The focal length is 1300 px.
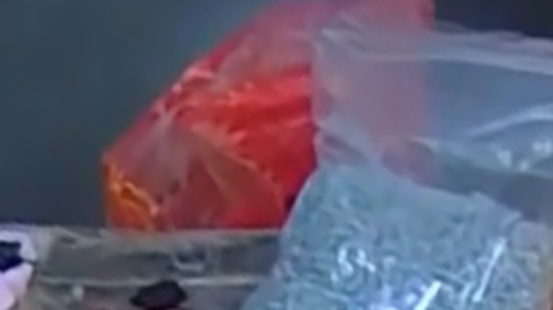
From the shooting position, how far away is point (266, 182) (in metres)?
0.91

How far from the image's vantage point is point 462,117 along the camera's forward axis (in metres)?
0.57

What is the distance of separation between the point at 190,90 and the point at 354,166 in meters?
0.36

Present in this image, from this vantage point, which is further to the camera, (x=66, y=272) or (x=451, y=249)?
(x=66, y=272)

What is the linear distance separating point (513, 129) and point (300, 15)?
399 mm

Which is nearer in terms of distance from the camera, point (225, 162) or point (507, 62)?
point (507, 62)

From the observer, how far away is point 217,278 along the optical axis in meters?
0.60

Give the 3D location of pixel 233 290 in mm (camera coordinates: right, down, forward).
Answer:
(-20, 62, 593)

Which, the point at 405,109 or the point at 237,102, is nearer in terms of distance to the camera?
the point at 405,109

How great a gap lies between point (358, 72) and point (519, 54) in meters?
0.07

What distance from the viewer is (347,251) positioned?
20.43 inches

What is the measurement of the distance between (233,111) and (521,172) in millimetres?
376

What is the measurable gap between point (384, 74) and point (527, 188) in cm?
8.5

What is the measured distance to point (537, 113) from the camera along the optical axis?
0.59 metres

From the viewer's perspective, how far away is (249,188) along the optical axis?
912mm

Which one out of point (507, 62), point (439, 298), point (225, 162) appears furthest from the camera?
point (225, 162)

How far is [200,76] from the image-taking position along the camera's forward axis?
2.959 feet

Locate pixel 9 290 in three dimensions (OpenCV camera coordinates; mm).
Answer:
(-123, 62, 590)

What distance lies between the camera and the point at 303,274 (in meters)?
0.53

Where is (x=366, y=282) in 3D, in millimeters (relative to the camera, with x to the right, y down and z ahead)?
(35, 50, 513)

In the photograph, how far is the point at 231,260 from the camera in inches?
24.02

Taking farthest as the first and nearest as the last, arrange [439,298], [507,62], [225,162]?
[225,162] → [507,62] → [439,298]

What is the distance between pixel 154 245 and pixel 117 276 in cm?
2.6
